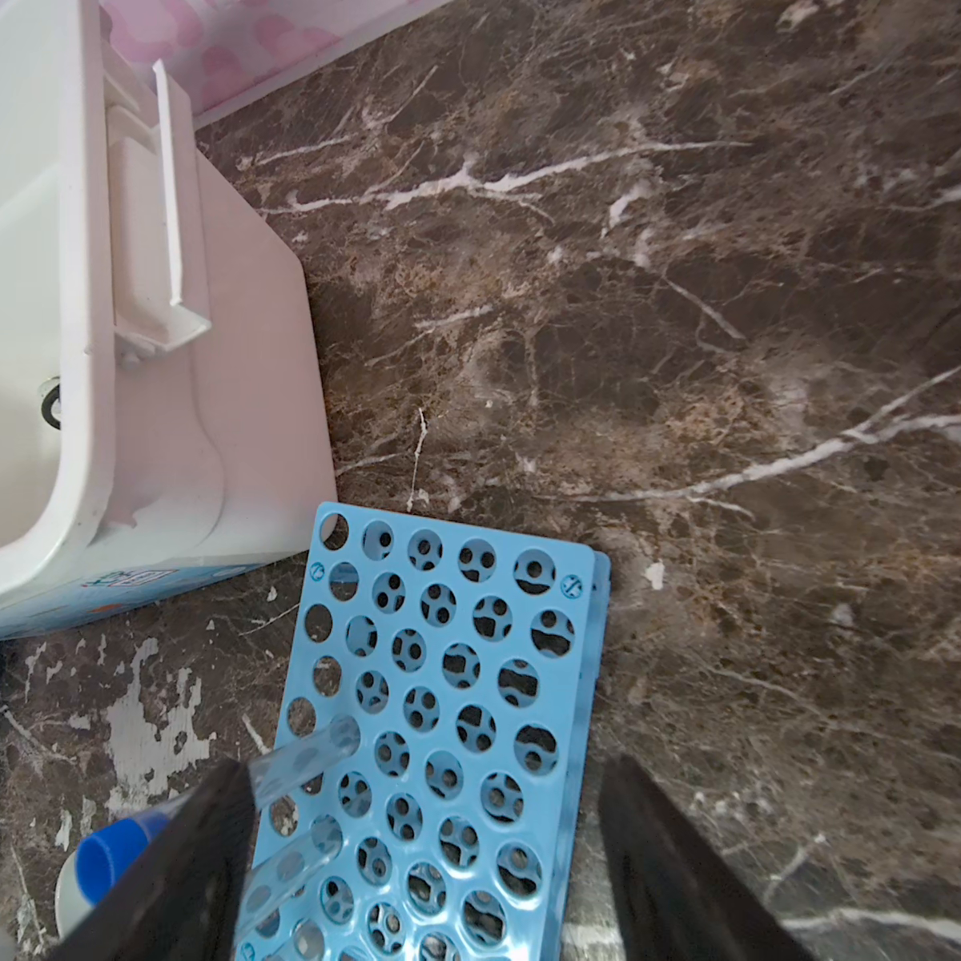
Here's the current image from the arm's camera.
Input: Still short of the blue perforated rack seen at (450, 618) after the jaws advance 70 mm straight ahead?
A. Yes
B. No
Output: A
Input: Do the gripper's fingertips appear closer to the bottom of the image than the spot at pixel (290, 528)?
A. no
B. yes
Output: B
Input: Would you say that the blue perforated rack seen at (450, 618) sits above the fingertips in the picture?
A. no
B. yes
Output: B
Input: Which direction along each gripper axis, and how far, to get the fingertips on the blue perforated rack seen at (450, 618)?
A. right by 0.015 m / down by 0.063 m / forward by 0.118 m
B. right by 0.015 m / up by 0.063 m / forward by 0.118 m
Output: A
